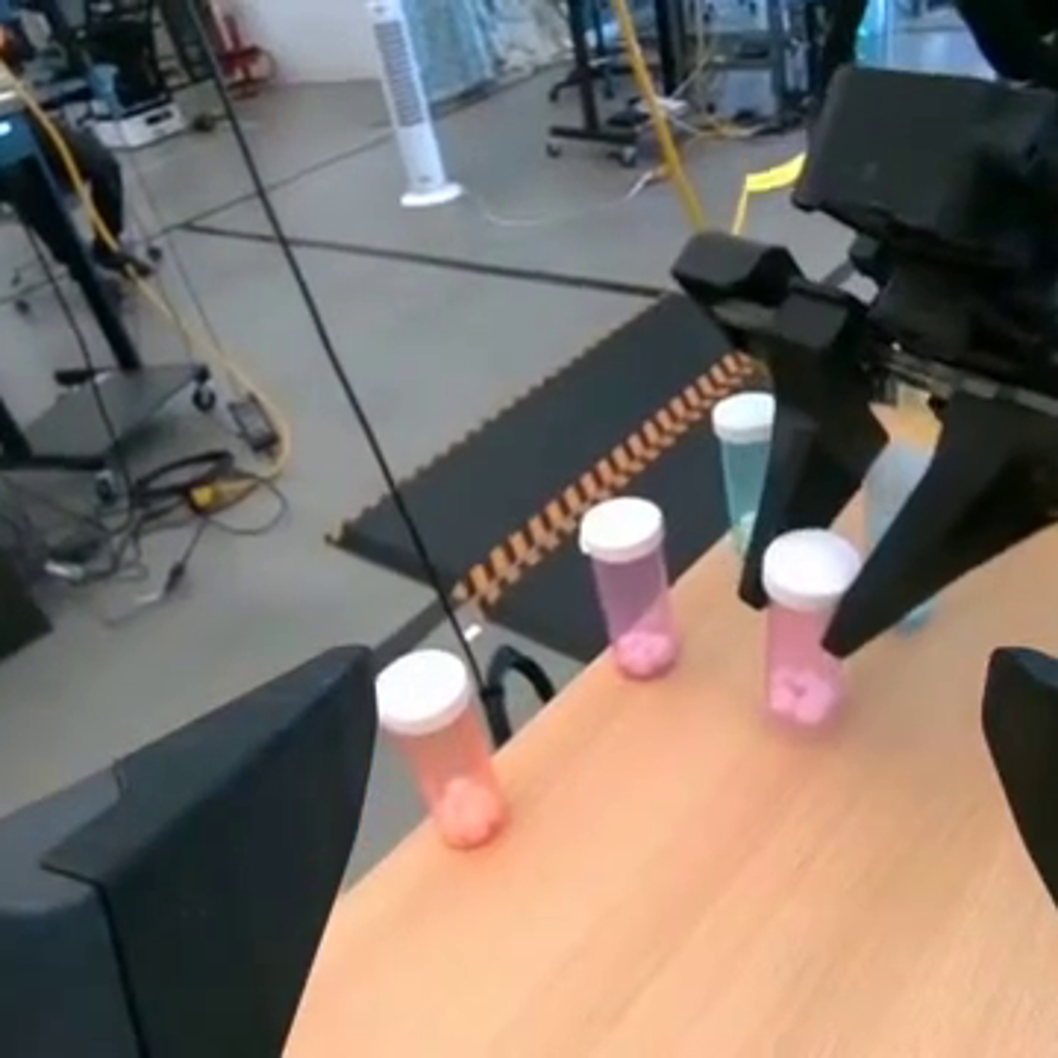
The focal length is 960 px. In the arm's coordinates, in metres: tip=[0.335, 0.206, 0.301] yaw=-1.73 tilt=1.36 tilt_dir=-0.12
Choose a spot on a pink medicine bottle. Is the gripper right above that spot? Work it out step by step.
Pink medicine bottle: at (812, 559)
Spot straight below the gripper: below the picture
Error right in the picture ~ 0.039 m
Error up in the picture ~ 0.138 m
Picture right, in the arm's axes = (cos(yaw), sin(yaw)) = (cos(-1.73), sin(-1.73)) = (-0.159, -0.987)
Picture up, in the arm's axes = (-sin(yaw), cos(yaw)) = (0.987, -0.159)
Move = error right * picture right + error up * picture up = 0.039 * (-0.159, -0.987) + 0.138 * (0.987, -0.159) = (0.130, -0.060) m
Goal = tip + move = (0.335, 0.206) + (0.130, -0.060) = (0.465, 0.146) m
Distance to move = sqrt(0.130**2 + (-0.060)**2) = 0.143 m
Lined up (within 0.02 m)? 0.143 >= 0.02, so no
